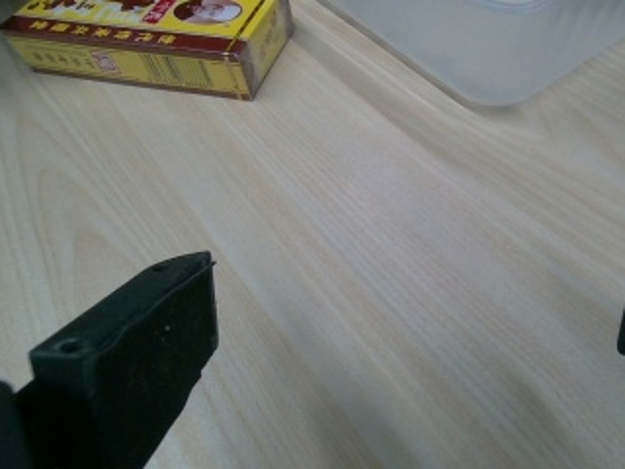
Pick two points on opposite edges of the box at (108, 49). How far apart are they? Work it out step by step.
Real size ≈ 12.4 cm
Opposite edges: (16, 49), (280, 49)
Size in pixels = 280 - 16 = 264 px
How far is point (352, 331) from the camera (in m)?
0.13
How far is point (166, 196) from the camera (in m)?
0.17
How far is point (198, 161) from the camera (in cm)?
17.5
